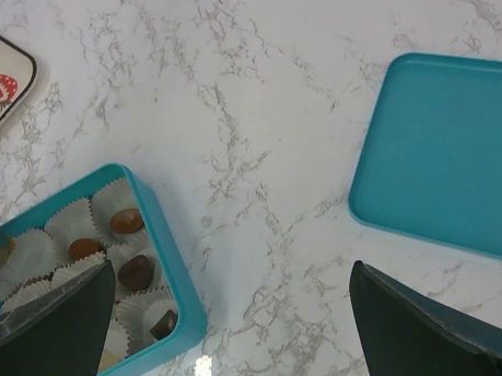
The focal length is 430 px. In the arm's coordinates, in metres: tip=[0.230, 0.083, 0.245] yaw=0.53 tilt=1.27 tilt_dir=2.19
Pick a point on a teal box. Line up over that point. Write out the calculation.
Teal box: at (191, 324)
Spot straight below the gripper: (311, 344)
Error right in the image ≈ -0.092 m
Error up in the image ≈ 0.016 m
Image right, in the arm's axes = (cos(yaw), sin(yaw)) = (cos(0.53), sin(0.53)) = (0.863, 0.506)
Image up, in the arm's axes = (-sin(yaw), cos(yaw)) = (-0.506, 0.863)
Move = error right × image right + error up × image up = -0.092 × (0.863, 0.506) + 0.016 × (-0.506, 0.863) = (-0.087, -0.033) m
Target = tip + move = (0.230, 0.083) + (-0.087, -0.033) = (0.143, 0.050) m
Distance to move = √((-0.087)² + (-0.033)²) = 0.093 m
Lined up to begin with (within 0.02 m)? 0.093 ≥ 0.02, so no
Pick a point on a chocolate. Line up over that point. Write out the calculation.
Chocolate: at (136, 274)
Spot straight below the gripper: (311, 344)
Error right in the image ≈ -0.157 m
Error up in the image ≈ 0.066 m
Image right, in the arm's axes = (cos(yaw), sin(yaw)) = (cos(0.53), sin(0.53)) = (0.863, 0.506)
Image up, in the arm's axes = (-sin(yaw), cos(yaw)) = (-0.506, 0.863)
Move = error right × image right + error up × image up = -0.157 × (0.863, 0.506) + 0.066 × (-0.506, 0.863) = (-0.169, -0.022) m
Target = tip + move = (0.230, 0.083) + (-0.169, -0.022) = (0.061, 0.061) m
Distance to move = √((-0.169)² + (-0.022)²) = 0.170 m
Lined up to begin with (within 0.02 m)? 0.170 ≥ 0.02, so no
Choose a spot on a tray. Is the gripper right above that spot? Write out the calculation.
Tray: at (474, 160)
Spot straight below the gripper: (311, 344)
Error right in the image ≈ 0.155 m
Error up in the image ≈ 0.150 m
Image right, in the arm's axes = (cos(yaw), sin(yaw)) = (cos(0.53), sin(0.53)) = (0.863, 0.506)
Image up, in the arm's axes = (-sin(yaw), cos(yaw)) = (-0.506, 0.863)
Move = error right × image right + error up × image up = 0.155 × (0.863, 0.506) + 0.150 × (-0.506, 0.863) = (0.058, 0.208) m
Target = tip + move = (0.230, 0.083) + (0.058, 0.208) = (0.288, 0.291) m
Distance to move = √(0.058² + 0.208²) = 0.216 m
Lined up (within 0.02 m)? 0.216 ≥ 0.02, so no
